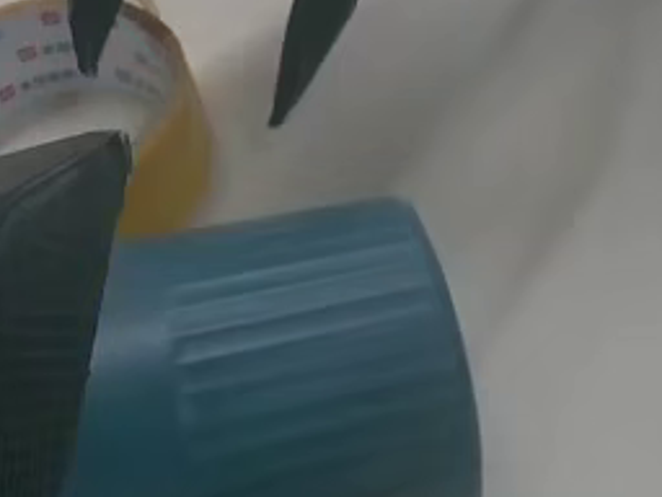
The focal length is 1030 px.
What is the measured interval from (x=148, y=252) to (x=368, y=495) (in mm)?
66

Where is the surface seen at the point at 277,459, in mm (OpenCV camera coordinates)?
(-9, 38, 192)

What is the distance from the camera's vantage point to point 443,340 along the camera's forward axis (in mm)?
199

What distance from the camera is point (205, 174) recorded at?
1.016ft

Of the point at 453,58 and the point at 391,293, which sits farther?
the point at 453,58

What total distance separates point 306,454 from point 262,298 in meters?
0.03

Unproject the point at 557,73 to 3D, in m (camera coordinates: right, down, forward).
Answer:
(0.074, -0.057, 0.323)

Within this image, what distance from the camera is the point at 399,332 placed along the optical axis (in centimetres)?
20.0

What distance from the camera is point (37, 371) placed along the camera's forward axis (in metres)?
0.08

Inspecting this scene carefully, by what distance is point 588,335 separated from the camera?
269 mm

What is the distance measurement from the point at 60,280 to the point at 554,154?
23.9 cm

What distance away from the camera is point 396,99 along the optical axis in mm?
324

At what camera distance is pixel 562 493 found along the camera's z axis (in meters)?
0.25

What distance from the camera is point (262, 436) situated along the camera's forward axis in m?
0.19

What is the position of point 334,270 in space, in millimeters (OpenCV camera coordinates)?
(1, 4, 208)

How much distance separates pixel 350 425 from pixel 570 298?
0.10m

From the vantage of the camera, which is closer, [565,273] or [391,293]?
[391,293]

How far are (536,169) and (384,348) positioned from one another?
0.12 metres

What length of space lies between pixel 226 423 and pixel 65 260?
0.11 meters

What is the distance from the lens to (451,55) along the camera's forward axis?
33.2cm
